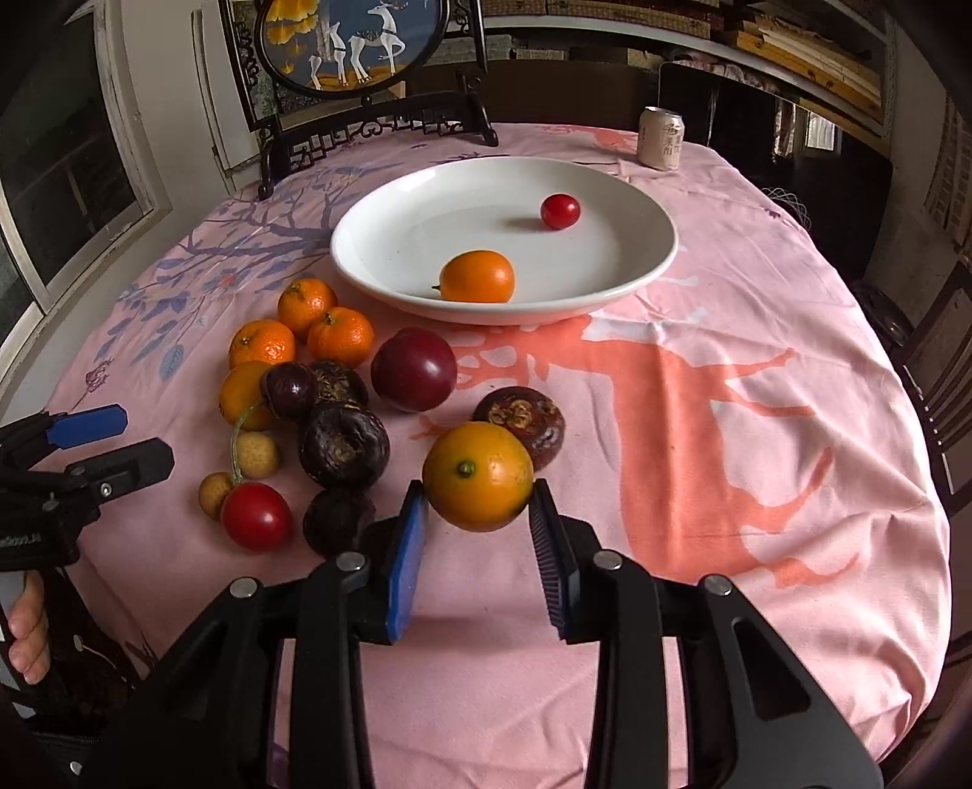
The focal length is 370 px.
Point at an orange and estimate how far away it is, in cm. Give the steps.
Pixel: (477, 472)
Opposite edges: (439, 437), (517, 515)
Apparent size = sqrt((517 - 439)^2 + (515 - 437)^2) = 110 px
Physical size: about 3.3 cm
Depth = focal length * physical size / apparent size = 370 * 3.3 / 110 = 11.1 cm
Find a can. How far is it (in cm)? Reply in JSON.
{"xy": [660, 127], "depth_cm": 36.0}
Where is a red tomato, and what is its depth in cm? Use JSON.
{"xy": [558, 212], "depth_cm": 25.8}
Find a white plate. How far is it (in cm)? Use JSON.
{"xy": [393, 244], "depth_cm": 27.5}
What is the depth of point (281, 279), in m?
0.275
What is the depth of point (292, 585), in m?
0.073
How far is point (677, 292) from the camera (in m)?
0.225
